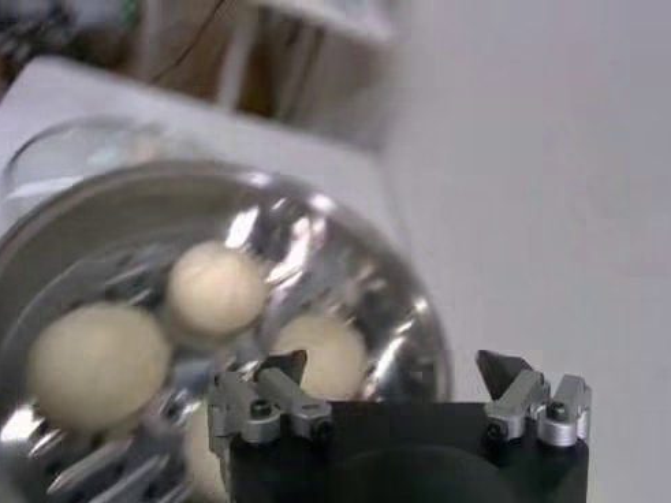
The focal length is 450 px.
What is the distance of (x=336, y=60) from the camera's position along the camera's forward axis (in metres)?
1.289

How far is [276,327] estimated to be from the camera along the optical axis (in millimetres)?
378

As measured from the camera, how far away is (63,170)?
59.0 cm

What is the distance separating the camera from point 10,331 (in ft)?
0.982

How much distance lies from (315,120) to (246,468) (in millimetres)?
1344

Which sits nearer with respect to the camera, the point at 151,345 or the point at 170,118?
the point at 151,345

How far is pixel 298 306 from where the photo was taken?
0.399m

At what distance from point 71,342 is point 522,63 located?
0.574 meters

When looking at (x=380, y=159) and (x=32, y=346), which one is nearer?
(x=32, y=346)

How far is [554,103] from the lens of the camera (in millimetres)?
503

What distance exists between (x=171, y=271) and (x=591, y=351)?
38.5 centimetres

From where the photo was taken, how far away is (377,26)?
0.778 m

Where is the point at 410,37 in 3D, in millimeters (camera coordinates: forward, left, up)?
(874, -150, 423)

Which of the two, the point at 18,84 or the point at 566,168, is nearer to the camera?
the point at 566,168

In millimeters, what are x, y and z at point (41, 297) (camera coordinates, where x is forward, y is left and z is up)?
(326, 203, -32)

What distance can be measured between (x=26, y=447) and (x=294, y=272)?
0.223 meters

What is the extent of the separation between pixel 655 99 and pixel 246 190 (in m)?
0.383

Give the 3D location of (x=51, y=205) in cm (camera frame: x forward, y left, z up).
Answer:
(29.8, 17.9, 2.9)

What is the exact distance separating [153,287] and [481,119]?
1.606ft

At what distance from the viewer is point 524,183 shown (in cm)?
52.8

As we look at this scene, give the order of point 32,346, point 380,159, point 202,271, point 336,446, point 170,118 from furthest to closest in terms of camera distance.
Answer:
point 380,159, point 170,118, point 202,271, point 32,346, point 336,446

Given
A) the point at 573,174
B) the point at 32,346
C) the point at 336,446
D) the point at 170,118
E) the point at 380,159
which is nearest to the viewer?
the point at 336,446

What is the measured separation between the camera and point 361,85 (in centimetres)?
108.6
